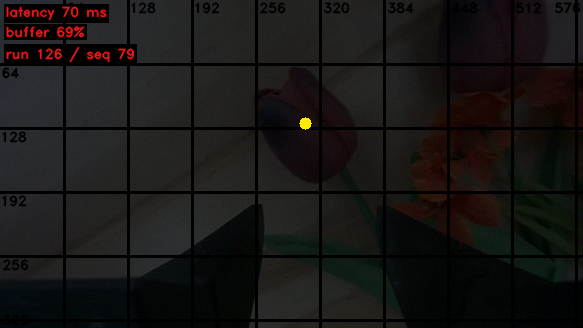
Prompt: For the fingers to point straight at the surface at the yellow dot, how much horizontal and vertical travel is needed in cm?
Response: 0.6 left, 3.2 up

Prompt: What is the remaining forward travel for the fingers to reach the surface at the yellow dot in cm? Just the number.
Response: 1.4

